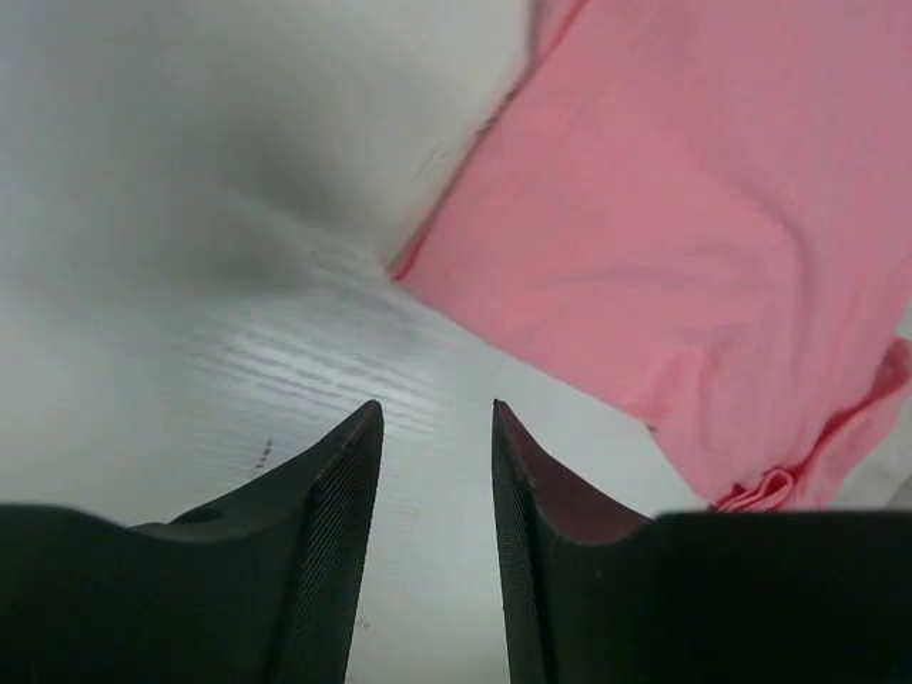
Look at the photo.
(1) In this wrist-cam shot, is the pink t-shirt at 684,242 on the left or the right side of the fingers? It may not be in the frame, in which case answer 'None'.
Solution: right
